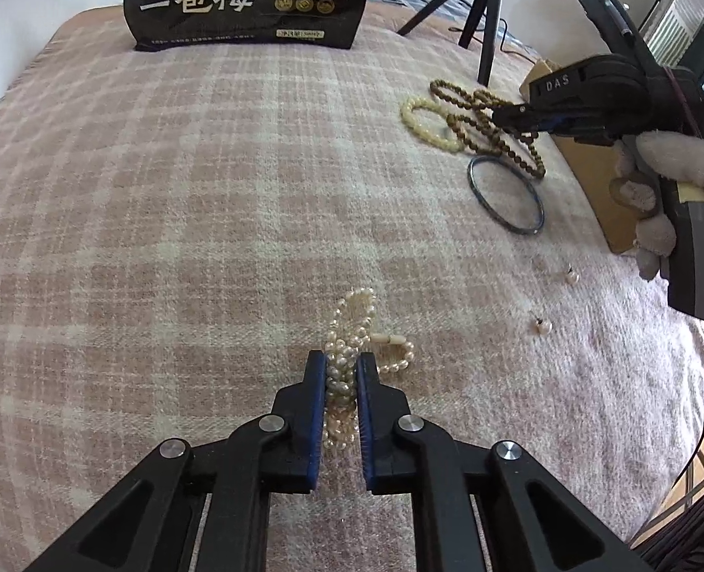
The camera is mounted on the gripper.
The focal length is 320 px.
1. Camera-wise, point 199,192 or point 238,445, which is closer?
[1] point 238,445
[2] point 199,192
1
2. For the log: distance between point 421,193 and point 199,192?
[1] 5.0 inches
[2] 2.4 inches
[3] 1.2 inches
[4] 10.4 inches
1
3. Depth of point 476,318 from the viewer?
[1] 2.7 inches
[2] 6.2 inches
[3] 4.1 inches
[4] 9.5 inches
2
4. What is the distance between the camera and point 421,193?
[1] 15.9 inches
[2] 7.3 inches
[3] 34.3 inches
2
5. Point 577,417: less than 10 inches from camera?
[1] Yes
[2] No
1
